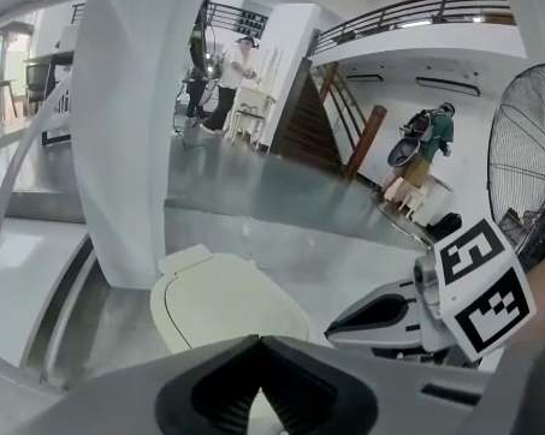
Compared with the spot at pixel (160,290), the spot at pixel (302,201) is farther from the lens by 93.1cm.
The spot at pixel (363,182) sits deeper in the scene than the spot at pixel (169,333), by 375.7cm.
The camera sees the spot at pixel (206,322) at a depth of 22.4cm.
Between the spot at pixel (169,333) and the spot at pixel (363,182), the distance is 447.0cm.
